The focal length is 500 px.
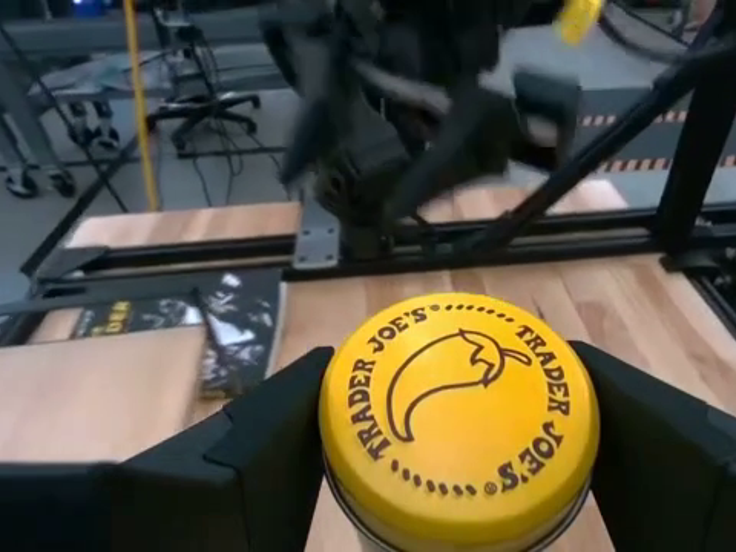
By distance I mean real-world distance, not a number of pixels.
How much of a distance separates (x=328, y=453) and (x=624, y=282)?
54.3cm

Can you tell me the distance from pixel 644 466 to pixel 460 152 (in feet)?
0.62

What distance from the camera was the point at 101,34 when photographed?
1939 mm

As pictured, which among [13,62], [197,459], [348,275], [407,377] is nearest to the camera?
[197,459]

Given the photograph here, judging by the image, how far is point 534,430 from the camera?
0.252 feet

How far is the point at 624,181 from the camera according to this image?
2067mm

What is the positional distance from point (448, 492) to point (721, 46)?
568mm

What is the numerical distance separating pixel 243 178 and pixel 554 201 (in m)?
2.04

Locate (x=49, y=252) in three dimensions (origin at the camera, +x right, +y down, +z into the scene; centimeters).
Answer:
(-122.8, -9.2, 202.1)

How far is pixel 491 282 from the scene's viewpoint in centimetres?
55.6

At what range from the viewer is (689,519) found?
6.1 cm

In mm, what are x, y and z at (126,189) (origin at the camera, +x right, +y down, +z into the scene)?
(-1115, -403, 2402)

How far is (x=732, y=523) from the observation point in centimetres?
5.3

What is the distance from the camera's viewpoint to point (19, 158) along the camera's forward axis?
234.0cm

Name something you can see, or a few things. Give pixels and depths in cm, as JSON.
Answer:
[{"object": "yellow-lidded spice jar", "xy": [459, 407], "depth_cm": 8.0}]

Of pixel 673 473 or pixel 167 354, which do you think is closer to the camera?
pixel 673 473

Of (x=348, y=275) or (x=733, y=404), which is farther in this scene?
(x=348, y=275)

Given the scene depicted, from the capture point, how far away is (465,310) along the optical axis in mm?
95
